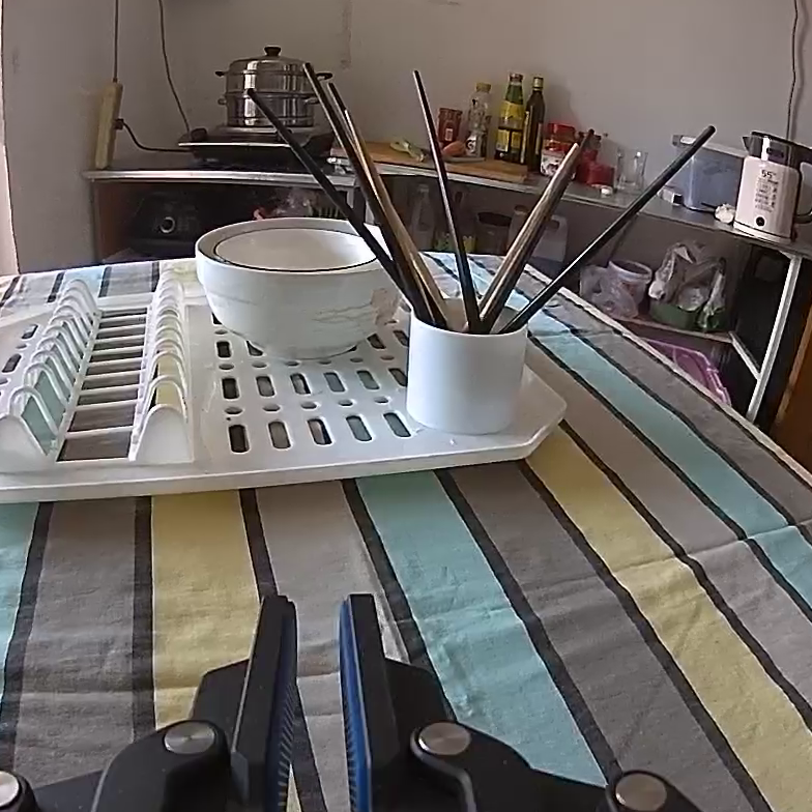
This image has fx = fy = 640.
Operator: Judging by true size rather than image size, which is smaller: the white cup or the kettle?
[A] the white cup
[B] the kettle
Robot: [A]
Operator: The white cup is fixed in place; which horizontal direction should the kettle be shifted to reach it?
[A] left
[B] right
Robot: [A]
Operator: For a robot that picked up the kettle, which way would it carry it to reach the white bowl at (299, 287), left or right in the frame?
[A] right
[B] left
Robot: [B]
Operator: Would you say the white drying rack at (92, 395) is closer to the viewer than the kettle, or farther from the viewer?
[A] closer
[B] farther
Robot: [A]
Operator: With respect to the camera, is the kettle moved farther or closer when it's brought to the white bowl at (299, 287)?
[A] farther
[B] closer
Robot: [B]
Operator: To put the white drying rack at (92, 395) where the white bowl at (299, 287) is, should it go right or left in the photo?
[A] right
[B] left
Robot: [A]
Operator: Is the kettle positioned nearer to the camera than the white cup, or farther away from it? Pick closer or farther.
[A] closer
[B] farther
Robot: [B]
